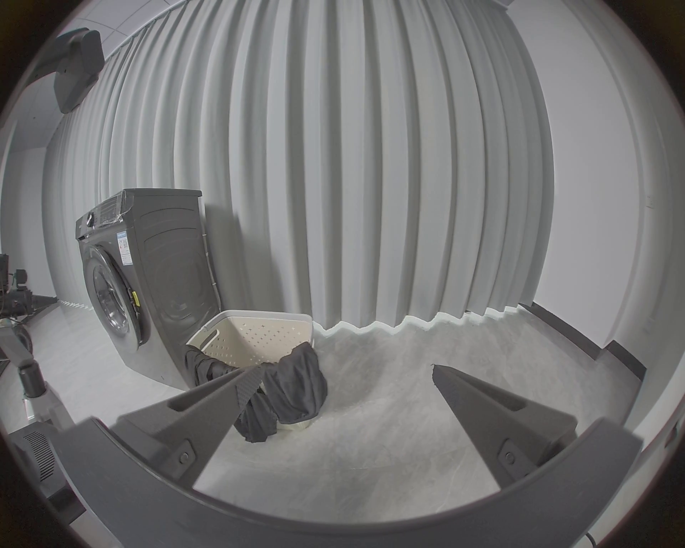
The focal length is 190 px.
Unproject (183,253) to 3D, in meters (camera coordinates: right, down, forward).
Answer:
(-0.656, -0.083, 0.619)

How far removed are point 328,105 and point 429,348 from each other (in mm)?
1352

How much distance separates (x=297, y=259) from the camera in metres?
0.952

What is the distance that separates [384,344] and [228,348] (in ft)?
2.514

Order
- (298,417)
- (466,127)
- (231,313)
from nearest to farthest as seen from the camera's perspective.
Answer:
(298,417) → (231,313) → (466,127)

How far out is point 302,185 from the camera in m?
0.871

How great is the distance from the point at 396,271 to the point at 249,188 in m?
0.882

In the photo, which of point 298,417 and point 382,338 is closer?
point 298,417

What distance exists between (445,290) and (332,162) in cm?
100.5

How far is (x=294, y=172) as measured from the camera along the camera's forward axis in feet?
2.685

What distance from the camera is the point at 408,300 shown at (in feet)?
3.646

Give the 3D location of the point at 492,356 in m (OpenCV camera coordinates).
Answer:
(0.809, 0.447, 0.780)

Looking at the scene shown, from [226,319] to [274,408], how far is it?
15.67 inches

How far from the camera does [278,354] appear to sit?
689mm

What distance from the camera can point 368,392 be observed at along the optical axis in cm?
68.3

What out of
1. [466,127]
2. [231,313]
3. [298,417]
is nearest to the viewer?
[298,417]

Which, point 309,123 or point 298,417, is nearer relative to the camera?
point 298,417

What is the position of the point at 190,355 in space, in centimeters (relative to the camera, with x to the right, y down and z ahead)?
(-42.7, 23.0, 40.1)

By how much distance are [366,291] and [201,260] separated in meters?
0.852

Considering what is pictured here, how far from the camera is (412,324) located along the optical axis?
3.740ft

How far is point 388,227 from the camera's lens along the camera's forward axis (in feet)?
3.093

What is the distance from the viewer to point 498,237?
0.936 metres

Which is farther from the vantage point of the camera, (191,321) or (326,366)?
(326,366)
